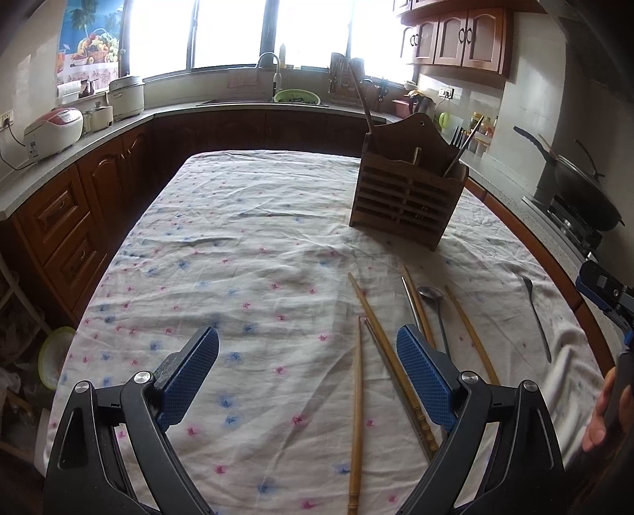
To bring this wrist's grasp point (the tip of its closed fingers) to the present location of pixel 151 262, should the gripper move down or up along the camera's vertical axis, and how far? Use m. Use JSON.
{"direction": "up", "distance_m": 0.031}

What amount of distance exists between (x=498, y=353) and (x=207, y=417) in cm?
30.3

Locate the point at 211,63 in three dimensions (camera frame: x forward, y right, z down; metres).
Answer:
(1.451, -0.788, -1.662)

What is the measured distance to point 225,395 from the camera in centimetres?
16.2

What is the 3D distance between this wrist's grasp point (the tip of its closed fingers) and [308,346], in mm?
85

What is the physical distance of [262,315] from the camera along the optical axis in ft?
0.74

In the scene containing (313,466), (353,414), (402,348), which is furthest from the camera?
(353,414)

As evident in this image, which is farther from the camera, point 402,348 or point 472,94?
point 472,94

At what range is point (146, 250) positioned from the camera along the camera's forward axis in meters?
0.27

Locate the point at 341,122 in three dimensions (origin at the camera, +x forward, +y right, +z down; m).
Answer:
(1.258, 0.213, -0.804)

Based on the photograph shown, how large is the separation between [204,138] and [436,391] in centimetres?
154.7

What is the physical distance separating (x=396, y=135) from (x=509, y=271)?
1.003ft

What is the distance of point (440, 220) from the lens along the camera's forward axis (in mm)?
307

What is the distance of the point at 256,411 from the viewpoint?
156 mm

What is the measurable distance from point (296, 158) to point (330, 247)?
0.34 m

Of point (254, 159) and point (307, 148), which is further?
point (307, 148)

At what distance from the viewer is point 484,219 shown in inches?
17.82

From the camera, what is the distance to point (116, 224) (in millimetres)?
936

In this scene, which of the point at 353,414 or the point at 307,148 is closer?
the point at 353,414

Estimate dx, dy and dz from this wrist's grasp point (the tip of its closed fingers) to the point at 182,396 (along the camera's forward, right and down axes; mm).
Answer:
(-60, -44, 15)

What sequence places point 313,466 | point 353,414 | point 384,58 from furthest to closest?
1. point 384,58
2. point 353,414
3. point 313,466

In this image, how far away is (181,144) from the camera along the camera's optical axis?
1243 millimetres

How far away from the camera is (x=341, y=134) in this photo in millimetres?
1310

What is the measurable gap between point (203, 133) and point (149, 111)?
568mm

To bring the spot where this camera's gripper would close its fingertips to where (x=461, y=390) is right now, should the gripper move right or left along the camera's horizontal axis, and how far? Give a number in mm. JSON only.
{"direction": "right", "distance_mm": 53}

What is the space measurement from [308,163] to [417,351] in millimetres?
526

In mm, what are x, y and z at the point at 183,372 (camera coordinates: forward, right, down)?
(75, -44, 41)
